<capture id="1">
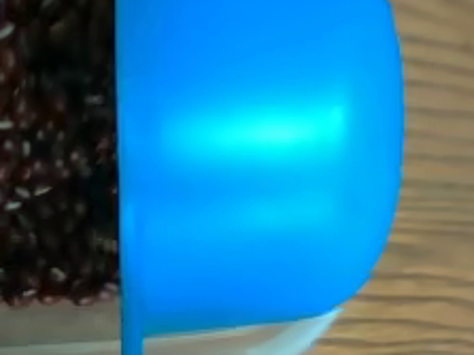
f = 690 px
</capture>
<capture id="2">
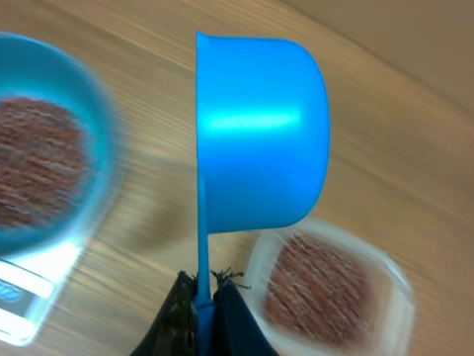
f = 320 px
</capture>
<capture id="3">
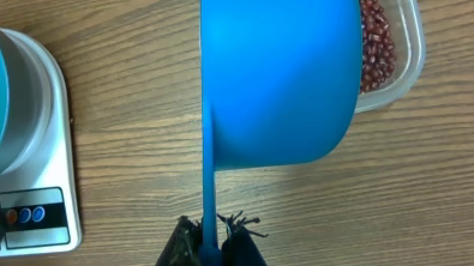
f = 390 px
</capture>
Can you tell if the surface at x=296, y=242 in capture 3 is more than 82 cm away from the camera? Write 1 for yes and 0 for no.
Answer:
0
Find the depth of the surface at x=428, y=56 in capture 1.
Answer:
30.2 cm.
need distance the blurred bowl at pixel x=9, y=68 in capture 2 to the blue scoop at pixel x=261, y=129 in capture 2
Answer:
25.9 cm.
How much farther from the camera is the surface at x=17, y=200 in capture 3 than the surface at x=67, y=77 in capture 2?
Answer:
11.5 cm.
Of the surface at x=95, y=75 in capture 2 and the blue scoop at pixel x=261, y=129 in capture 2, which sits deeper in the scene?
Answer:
The surface at x=95, y=75 in capture 2.
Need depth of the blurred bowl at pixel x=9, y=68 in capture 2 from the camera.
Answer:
25.0 cm.
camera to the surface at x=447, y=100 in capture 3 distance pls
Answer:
34.2 cm.
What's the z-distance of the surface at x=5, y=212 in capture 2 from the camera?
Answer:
25.2 cm.
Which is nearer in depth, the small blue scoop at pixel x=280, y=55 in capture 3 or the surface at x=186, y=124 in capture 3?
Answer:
The small blue scoop at pixel x=280, y=55 in capture 3.
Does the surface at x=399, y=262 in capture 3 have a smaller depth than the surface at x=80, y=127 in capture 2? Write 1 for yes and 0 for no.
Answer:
0
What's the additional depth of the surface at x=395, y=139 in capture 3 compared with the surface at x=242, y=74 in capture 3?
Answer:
25.6 cm.
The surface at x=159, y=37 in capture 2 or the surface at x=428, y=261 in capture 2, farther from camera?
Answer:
The surface at x=428, y=261 in capture 2.
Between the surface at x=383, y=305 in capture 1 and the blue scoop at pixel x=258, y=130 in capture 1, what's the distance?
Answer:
22.4 cm.
